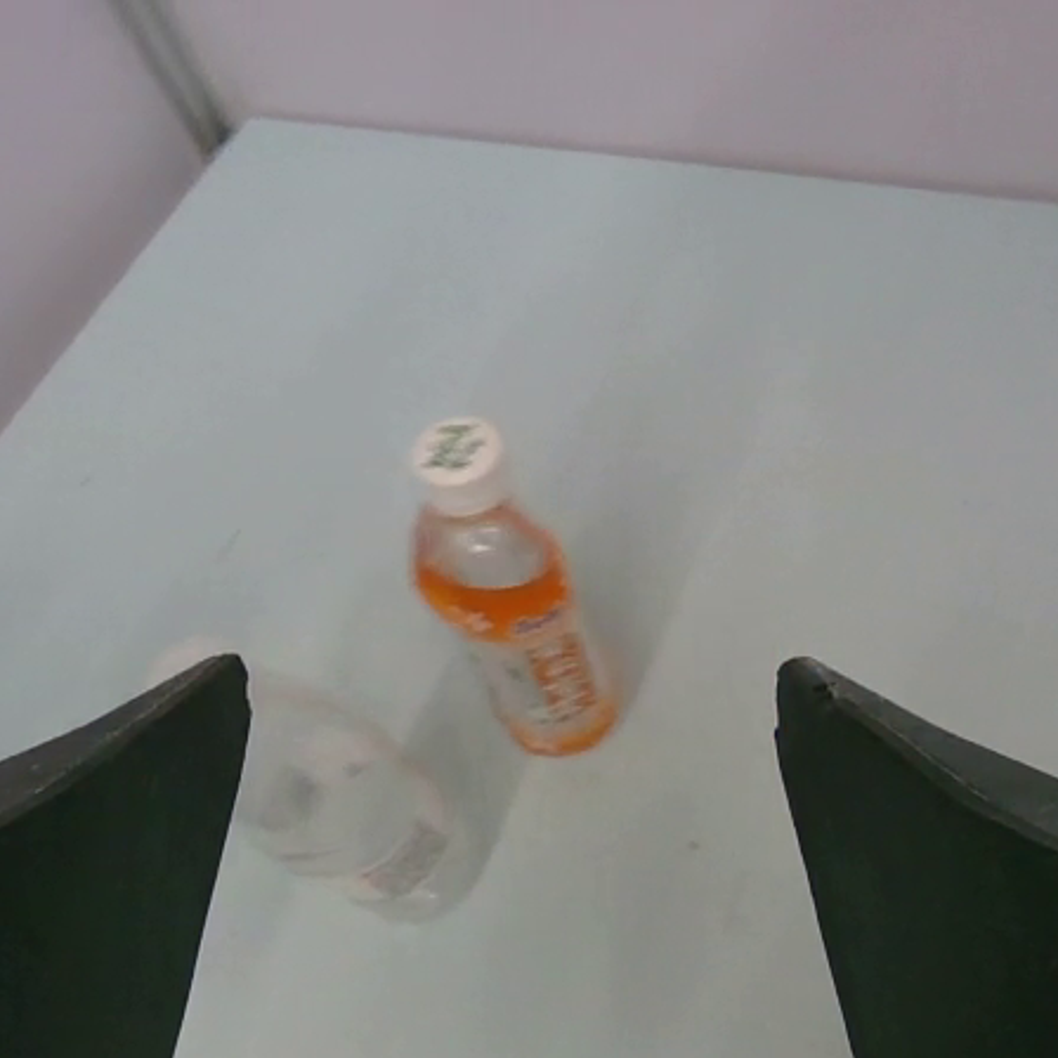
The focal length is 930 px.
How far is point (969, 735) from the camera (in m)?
0.429
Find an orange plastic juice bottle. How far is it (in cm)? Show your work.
Location: (492, 572)
Edge pixels: (447, 621), (563, 558)
Apparent size = √((563 - 447)² + (621 - 558)²) = 132 px
True size ≈ 4.9 cm
Distance from the camera = focal length · true size / apparent size = 930 · 4.9 / 132 = 34.5 cm
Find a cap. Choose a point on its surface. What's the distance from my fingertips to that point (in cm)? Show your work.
Where the fingertips would meet: at (508, 677), depth ≈ 14.9 cm
Cap: at (461, 454), depth ≈ 29.5 cm
Ahead = object depth - fingertip depth = 29.5 - 14.9 = 14.6 cm
Right of the fingertips ≈ -1.6 cm
Down from the fingertips ≈ -5.5 cm
Distance = √(ahead² + right² + down²) = √(14.6² + (-1.6)² + (-5.5)²) = 15.7 cm
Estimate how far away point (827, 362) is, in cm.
54.9
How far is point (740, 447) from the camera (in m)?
0.533
